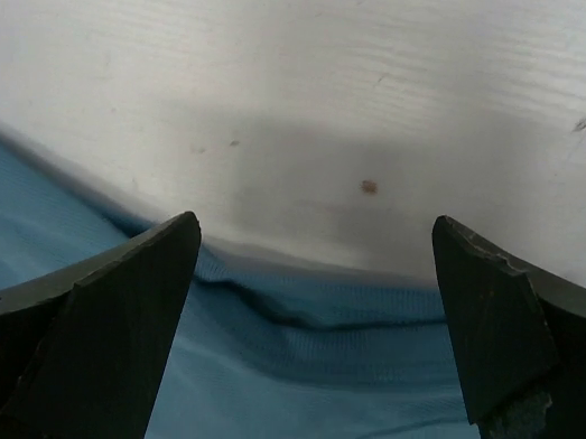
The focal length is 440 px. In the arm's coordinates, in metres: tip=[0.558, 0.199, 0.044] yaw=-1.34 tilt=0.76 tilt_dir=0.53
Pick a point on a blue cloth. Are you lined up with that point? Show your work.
Blue cloth: at (363, 366)
Going straight down, the gripper lands at: (330, 211)
Gap right in the picture ≈ 0.014 m
Gap up in the picture ≈ -0.064 m
Picture right, in the arm's axes = (cos(yaw), sin(yaw)) = (cos(-1.34), sin(-1.34)) = (0.229, -0.973)
Picture up, in the arm's axes = (-sin(yaw), cos(yaw)) = (0.973, 0.229)
Move = gap right × picture right + gap up × picture up = 0.014 × (0.229, -0.973) + (-0.064) × (0.973, 0.229) = (-0.059, -0.028) m
Goal = tip + move = (0.558, 0.199) + (-0.059, -0.028) = (0.499, 0.171) m
Length of the move = √((-0.059)² + (-0.028)²) = 0.065 m
Lined up (within 0.02 m)? 0.065 ≥ 0.02, so no
